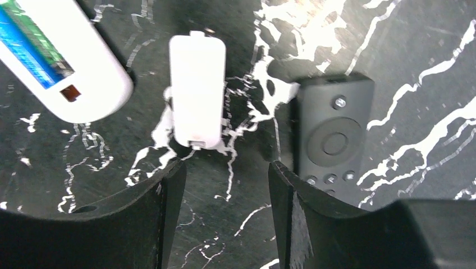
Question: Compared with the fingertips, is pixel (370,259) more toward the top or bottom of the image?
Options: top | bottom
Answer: bottom

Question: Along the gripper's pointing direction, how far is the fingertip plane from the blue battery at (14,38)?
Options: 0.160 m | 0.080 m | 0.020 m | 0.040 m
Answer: 0.020 m

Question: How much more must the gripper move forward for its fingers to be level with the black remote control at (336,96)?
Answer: 0.011 m.

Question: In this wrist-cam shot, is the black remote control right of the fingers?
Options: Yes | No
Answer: Yes

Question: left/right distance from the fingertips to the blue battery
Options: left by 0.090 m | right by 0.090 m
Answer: left by 0.090 m

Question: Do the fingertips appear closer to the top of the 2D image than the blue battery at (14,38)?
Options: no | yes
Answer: no

